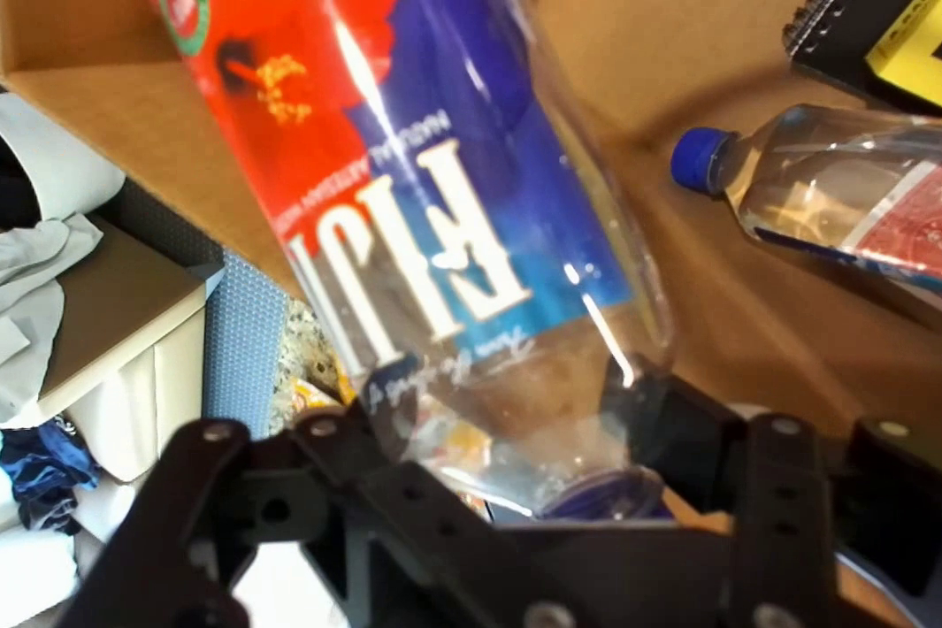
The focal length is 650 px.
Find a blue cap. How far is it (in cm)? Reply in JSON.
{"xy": [701, 142], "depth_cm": 32.9}
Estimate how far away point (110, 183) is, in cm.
208.6
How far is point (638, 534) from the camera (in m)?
0.096
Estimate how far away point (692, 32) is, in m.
0.325
